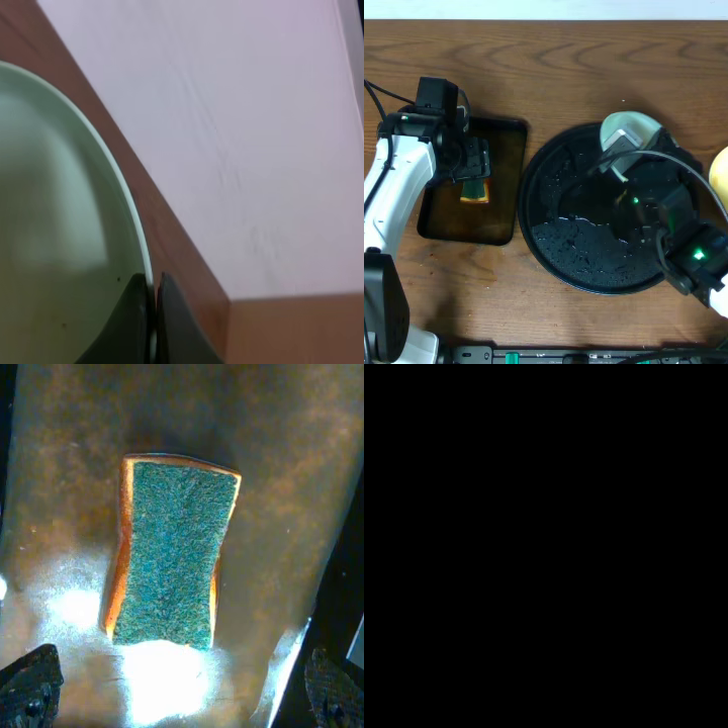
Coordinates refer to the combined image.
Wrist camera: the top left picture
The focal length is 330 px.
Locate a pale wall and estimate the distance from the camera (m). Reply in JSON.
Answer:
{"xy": [253, 152], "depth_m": 0.564}

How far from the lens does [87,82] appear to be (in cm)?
51.6

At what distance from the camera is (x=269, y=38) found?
0.43m

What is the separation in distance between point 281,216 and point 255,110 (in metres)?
0.25

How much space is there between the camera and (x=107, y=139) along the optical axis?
1.752ft

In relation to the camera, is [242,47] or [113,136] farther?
[113,136]

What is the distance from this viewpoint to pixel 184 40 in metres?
0.44

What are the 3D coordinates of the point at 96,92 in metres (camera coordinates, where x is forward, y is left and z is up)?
(0.518, 0.138, 0.145)

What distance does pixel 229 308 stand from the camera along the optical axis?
849mm

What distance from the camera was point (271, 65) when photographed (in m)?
0.46

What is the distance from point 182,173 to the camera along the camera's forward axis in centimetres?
61.8

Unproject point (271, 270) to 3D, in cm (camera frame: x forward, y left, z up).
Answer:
(77.5, -20.2, -20.3)

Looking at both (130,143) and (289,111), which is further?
(130,143)

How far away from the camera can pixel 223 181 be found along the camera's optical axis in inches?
24.35

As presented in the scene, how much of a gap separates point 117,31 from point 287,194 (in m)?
0.40

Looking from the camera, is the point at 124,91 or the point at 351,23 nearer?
the point at 351,23

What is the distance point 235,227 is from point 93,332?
608mm

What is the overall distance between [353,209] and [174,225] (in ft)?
1.09
